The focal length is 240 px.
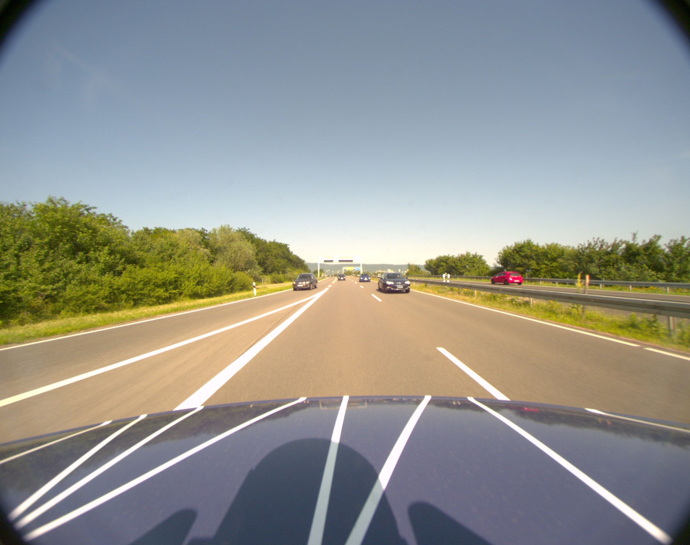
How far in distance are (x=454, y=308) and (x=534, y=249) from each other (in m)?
29.6

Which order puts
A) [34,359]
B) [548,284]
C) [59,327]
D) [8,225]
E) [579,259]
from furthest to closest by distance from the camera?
1. [548,284]
2. [579,259]
3. [8,225]
4. [59,327]
5. [34,359]

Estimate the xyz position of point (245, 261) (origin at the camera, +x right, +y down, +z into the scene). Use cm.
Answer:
(-1983, -276, 4774)

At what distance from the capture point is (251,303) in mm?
14609

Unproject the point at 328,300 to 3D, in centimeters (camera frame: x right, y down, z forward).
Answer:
(-108, 154, 1463)

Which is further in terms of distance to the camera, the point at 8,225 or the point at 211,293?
the point at 211,293

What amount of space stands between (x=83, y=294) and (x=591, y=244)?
41.1 metres

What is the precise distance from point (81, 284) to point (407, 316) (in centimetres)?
1677

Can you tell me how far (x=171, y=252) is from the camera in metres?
20.9

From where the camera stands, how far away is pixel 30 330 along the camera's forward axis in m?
9.13

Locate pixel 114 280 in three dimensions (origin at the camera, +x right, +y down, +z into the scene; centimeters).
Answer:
(-1365, 31, 1428)

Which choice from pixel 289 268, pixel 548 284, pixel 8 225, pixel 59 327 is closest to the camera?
pixel 59 327

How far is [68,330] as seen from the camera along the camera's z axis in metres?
8.33

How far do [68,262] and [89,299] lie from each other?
138 inches

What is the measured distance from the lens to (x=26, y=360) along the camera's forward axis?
5526 millimetres

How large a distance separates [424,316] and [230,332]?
21.7 feet

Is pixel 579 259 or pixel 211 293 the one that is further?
pixel 579 259

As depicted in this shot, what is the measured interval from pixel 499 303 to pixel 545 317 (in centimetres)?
342

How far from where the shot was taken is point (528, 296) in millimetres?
8973

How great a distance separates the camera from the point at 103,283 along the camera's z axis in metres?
13.7

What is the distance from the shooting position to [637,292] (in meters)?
19.0

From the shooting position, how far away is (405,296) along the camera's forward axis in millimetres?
15753

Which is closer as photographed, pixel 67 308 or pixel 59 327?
pixel 59 327
